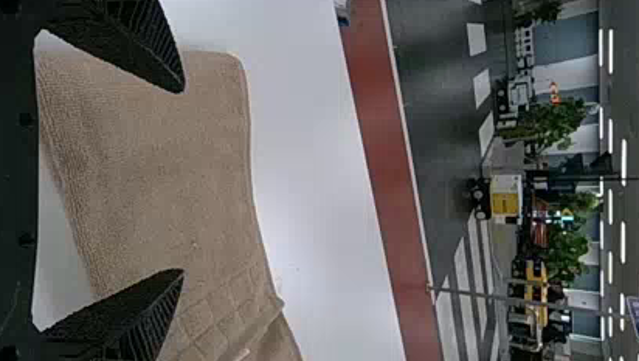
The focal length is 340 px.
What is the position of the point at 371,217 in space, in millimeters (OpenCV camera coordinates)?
(99, 71, 643)

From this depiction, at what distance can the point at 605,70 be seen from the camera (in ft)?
32.471

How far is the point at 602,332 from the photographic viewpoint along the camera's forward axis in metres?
8.598

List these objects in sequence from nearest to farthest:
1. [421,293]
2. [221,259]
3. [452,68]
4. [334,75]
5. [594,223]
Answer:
[221,259], [334,75], [421,293], [452,68], [594,223]

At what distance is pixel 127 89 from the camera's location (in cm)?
28.8

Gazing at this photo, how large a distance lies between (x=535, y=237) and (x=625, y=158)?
9.552 feet

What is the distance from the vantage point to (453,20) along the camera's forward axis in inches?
197.68

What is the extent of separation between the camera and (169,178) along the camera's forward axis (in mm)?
320

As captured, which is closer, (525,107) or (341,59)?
(341,59)

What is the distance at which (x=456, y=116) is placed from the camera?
490.4 cm

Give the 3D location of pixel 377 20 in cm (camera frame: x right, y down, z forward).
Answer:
(48.9, -134.3, 280.7)

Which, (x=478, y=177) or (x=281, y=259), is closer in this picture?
(x=281, y=259)

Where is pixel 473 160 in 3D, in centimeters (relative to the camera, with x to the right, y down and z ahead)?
(262.3, -34.3, 568.9)

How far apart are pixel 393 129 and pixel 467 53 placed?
140.42 inches

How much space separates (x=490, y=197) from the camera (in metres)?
5.149

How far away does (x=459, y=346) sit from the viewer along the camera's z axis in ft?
14.251

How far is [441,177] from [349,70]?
2.209m

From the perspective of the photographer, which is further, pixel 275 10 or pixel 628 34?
pixel 628 34

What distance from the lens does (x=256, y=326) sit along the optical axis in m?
0.391

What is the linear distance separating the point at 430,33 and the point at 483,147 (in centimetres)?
319.2

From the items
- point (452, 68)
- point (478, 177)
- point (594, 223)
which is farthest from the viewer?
point (594, 223)

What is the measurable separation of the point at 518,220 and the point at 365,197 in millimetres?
5360

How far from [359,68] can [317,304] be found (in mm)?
2359
